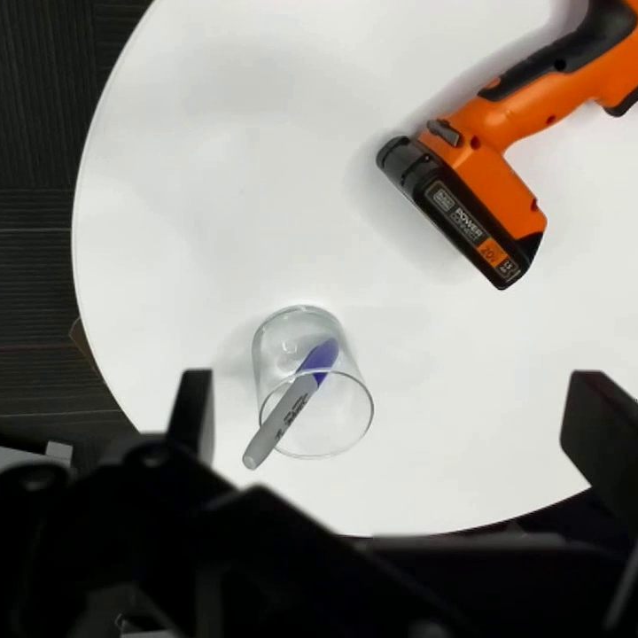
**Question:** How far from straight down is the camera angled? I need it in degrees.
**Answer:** 35

